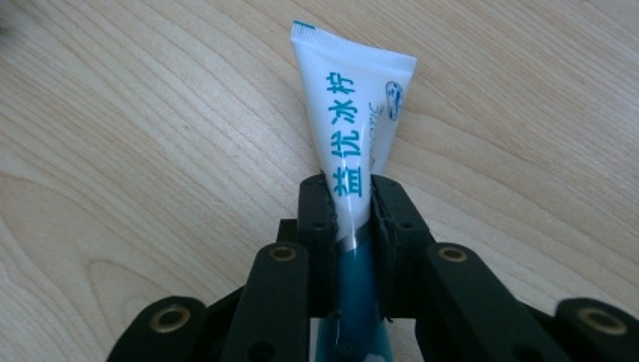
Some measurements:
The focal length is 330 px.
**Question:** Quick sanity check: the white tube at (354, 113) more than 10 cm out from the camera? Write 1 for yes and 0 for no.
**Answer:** 0

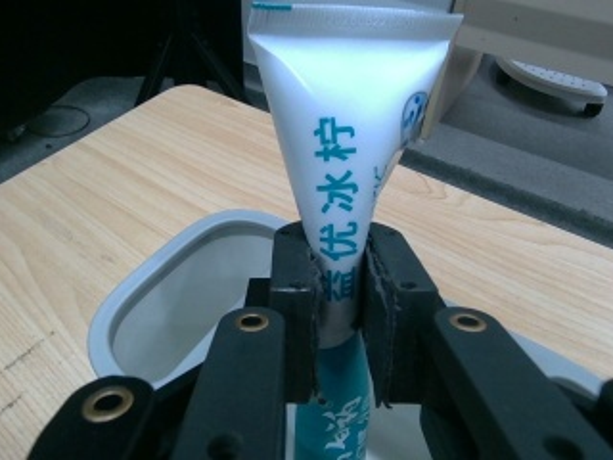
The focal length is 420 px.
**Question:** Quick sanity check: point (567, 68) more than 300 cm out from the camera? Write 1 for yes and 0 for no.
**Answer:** 0

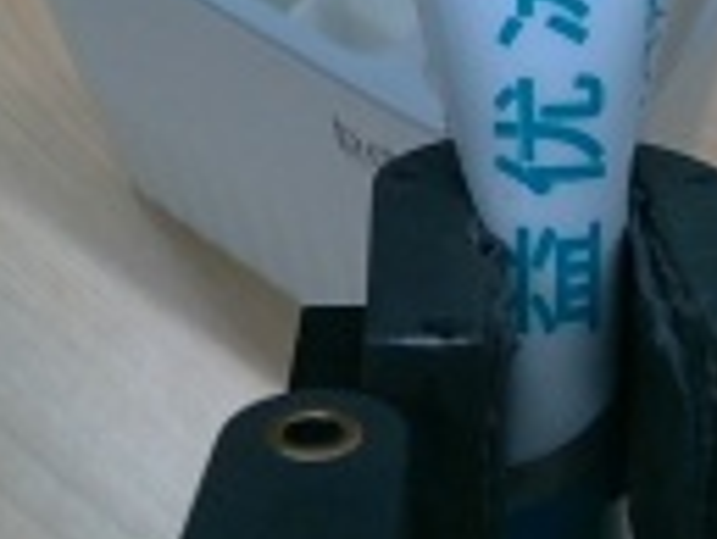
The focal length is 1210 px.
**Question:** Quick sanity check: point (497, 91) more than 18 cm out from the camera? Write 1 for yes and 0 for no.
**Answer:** 0

